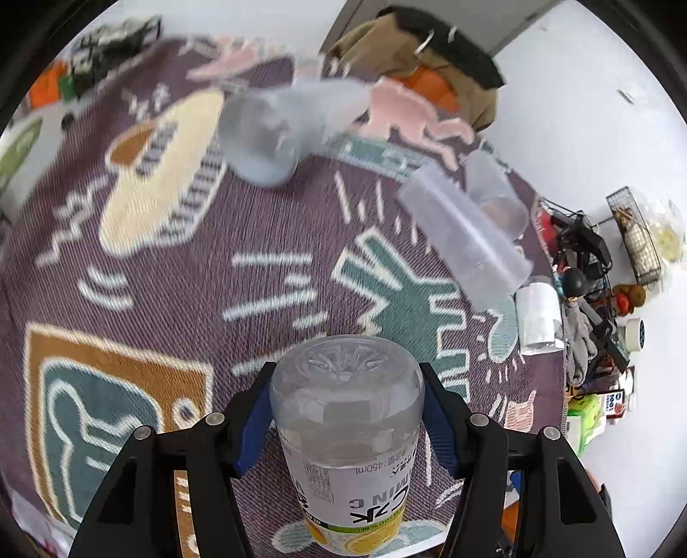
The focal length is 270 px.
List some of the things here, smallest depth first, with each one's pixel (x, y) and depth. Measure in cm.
- translucent plastic cup: [263, 134]; 16.8 cm
- translucent plastic cup: [485, 264]; 22.7 cm
- white cylindrical container: [538, 304]; 28.5 cm
- translucent plastic cup: [487, 185]; 28.6 cm

